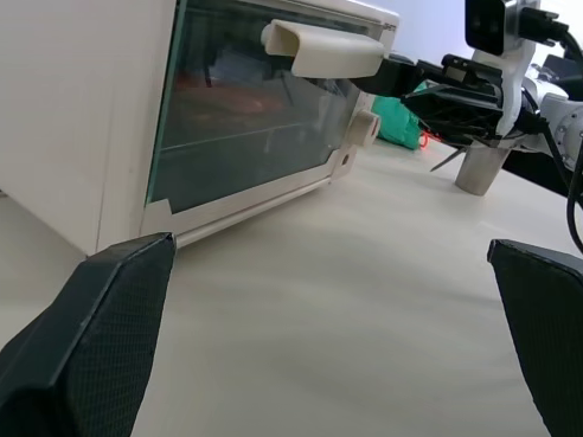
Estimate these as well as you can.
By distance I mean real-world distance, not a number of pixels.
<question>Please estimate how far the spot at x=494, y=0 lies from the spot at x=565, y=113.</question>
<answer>approx 0.112 meters</answer>
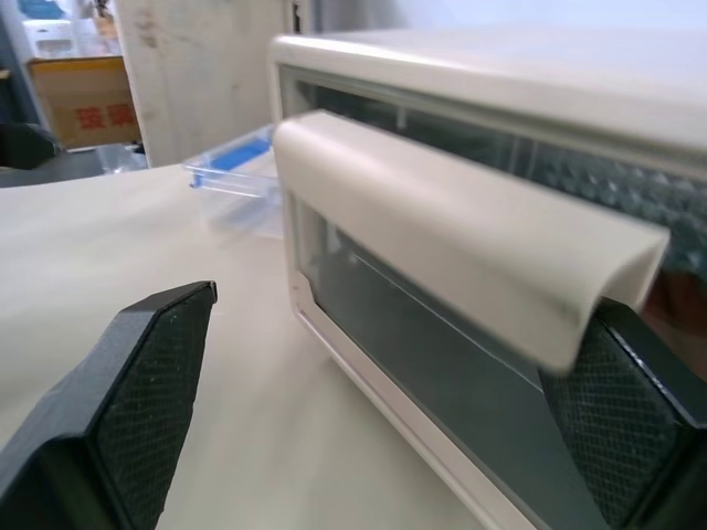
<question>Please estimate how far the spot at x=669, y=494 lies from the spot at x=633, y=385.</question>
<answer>approx 0.015 meters</answer>
